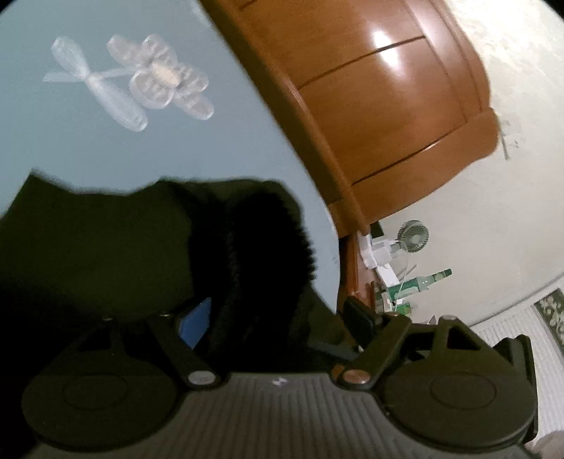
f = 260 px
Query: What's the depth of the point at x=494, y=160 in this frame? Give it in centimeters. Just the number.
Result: 66.6
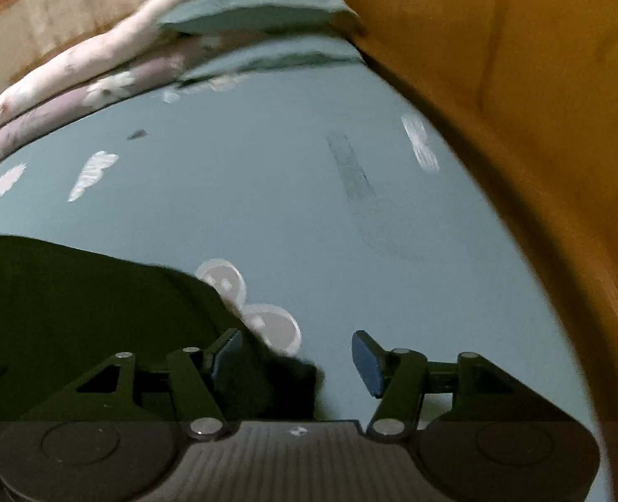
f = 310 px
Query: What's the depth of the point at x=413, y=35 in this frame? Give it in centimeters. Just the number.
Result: 40.2
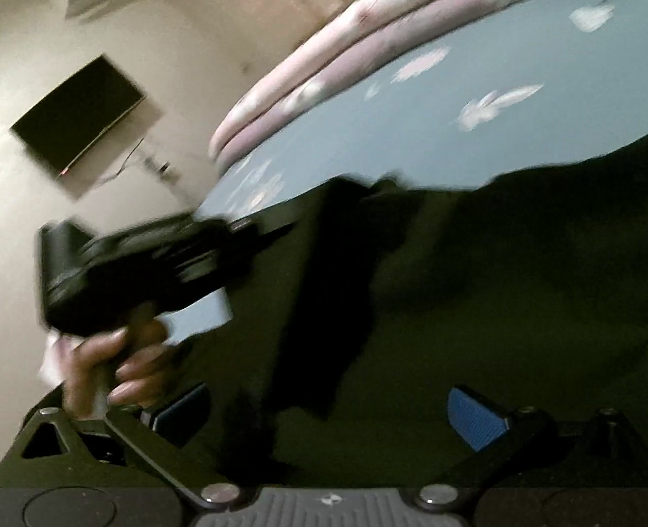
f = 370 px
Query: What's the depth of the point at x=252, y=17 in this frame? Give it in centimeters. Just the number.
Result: 252.3
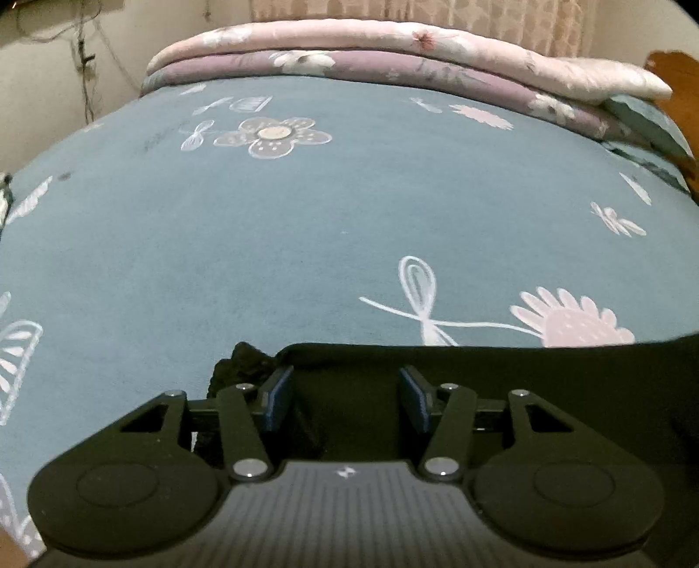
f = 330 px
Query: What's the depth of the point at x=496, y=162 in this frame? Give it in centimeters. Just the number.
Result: 42.5
